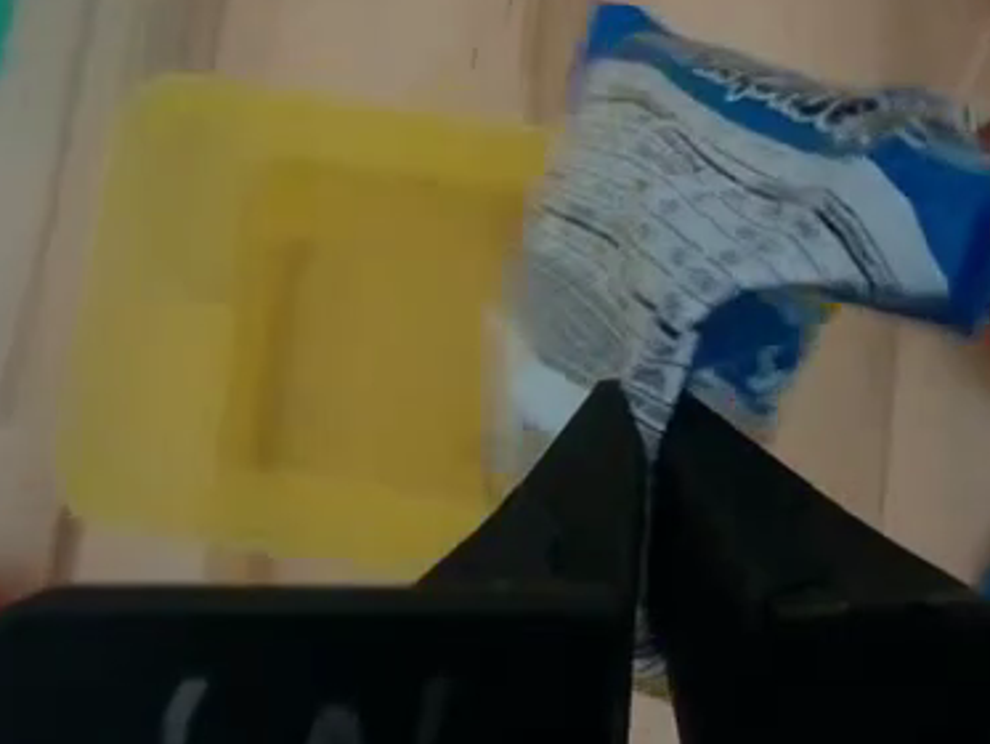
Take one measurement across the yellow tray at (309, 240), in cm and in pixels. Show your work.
True size ~ 15.6 cm
Edge pixels: (262, 548), (333, 104)
Size in the image = sqrt((333 - 262)**2 + (548 - 104)**2) = 450 px
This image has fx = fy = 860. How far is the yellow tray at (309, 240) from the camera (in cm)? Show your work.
Depth = focal length * true size / size in the image = 860 * 15.6 / 450 = 29.8 cm
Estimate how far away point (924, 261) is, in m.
0.093
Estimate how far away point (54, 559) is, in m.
0.294
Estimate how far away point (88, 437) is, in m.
0.297
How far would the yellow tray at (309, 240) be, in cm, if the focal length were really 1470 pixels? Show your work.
Depth = focal length * true size / size in the image = 1470 * 15.6 / 450 = 51.0 cm
